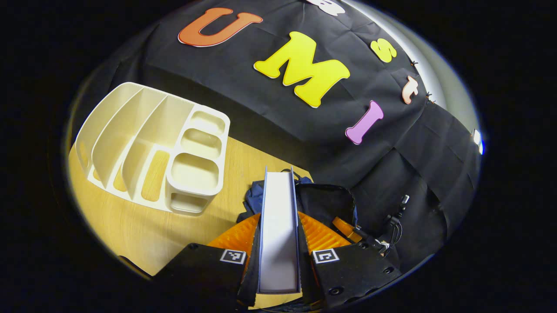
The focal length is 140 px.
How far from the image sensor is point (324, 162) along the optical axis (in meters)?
0.78

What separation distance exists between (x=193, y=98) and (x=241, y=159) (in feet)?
1.18

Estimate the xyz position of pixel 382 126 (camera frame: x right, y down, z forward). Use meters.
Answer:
(0.613, -0.211, 0.613)

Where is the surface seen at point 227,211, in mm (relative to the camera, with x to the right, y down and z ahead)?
(-139, 167, 335)

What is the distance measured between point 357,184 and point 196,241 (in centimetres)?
90.9

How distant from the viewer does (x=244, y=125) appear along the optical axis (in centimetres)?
57.6

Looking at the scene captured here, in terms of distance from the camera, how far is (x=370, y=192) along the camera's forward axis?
0.76 m

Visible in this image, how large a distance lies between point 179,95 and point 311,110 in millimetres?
583

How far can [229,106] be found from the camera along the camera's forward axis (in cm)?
49.5

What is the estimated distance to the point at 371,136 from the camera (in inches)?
25.79

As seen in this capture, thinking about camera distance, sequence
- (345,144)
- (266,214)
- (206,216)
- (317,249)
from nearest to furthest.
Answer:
(317,249), (266,214), (206,216), (345,144)

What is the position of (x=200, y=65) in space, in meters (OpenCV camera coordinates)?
(-0.294, -0.403, 0.342)

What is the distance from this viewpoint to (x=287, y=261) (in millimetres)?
78

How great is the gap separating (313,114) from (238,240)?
625mm

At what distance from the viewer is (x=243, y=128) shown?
1.930 ft

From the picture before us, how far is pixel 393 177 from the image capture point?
697 millimetres

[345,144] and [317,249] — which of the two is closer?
[317,249]

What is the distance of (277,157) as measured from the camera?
0.74 metres

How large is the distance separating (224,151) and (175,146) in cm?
10.8

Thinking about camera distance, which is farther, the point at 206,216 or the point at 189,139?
the point at 206,216

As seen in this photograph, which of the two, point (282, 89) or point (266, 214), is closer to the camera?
point (266, 214)

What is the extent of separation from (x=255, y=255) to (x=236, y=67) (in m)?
0.59

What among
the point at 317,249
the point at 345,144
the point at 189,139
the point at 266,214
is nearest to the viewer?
the point at 317,249
